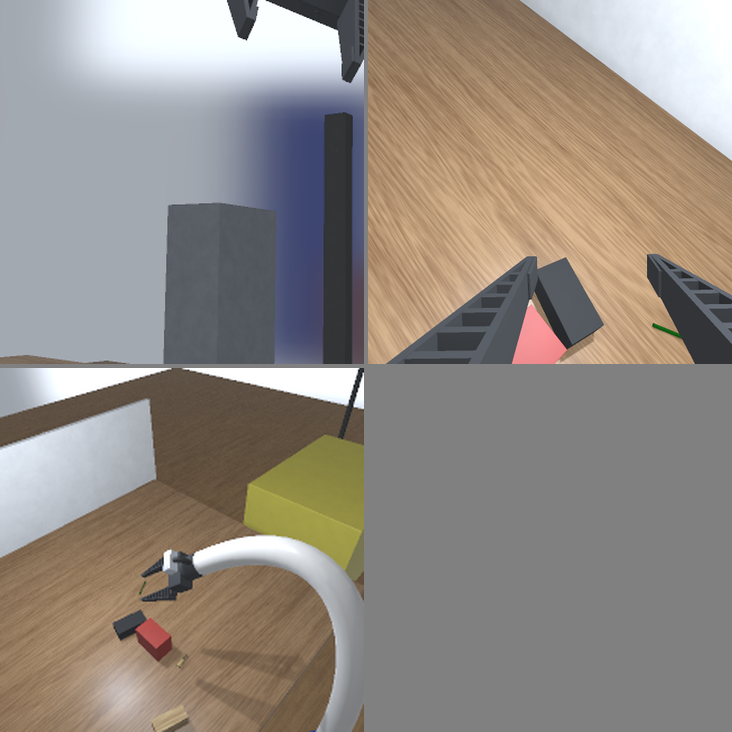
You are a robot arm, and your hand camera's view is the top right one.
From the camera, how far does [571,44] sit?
39.43 inches

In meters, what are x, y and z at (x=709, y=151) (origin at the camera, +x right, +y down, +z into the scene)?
(0.448, -0.084, 0.788)

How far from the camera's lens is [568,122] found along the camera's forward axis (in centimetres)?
69.9

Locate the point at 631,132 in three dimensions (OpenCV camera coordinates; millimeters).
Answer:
(213, -130, 746)

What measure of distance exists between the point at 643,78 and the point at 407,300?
839 mm

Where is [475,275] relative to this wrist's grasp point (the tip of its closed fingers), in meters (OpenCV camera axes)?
(-0.125, 0.081, 0.249)

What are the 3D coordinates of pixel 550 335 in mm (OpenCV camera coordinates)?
(1, 165, 313)

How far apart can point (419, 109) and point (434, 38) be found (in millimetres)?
300

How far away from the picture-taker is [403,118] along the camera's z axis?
568mm

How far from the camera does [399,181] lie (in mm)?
478

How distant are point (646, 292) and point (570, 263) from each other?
130 mm

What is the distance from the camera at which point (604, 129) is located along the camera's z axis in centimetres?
72.0

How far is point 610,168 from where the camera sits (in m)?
0.630

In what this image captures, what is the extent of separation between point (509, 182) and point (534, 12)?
84.7cm

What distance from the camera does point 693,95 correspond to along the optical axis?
799 mm

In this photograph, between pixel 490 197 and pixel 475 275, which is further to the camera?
pixel 490 197

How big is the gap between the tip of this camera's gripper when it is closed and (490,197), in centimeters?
36.3

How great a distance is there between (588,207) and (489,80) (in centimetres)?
41.5

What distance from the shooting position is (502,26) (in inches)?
37.02

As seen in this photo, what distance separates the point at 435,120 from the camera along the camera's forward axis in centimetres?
58.8

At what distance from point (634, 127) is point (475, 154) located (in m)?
0.431
